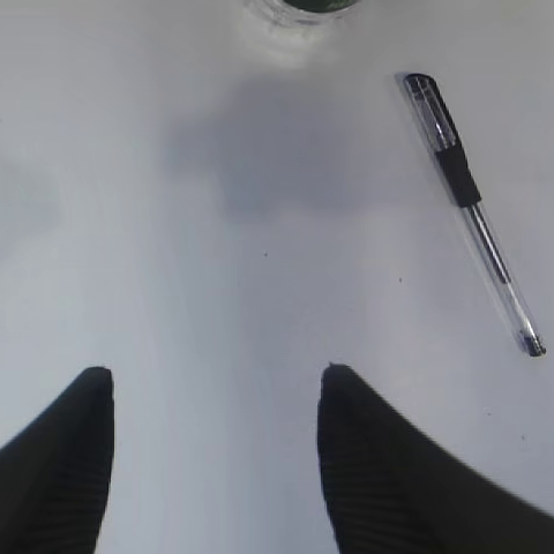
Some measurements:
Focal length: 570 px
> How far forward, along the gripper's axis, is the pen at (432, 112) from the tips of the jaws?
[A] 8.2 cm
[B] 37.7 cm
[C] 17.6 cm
C
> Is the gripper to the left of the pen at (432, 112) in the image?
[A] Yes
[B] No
A
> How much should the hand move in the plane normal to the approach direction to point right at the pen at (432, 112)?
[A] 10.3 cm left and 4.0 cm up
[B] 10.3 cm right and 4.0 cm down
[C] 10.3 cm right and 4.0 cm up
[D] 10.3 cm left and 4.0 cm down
C
